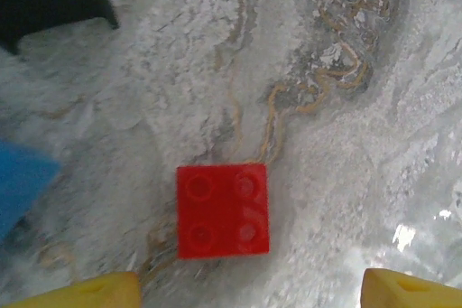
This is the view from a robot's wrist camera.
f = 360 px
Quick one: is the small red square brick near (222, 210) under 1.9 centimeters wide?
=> nope
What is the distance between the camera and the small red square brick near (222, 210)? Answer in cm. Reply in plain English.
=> Relative to the camera, the small red square brick near (222, 210) sits at a depth of 12.1 centimeters.
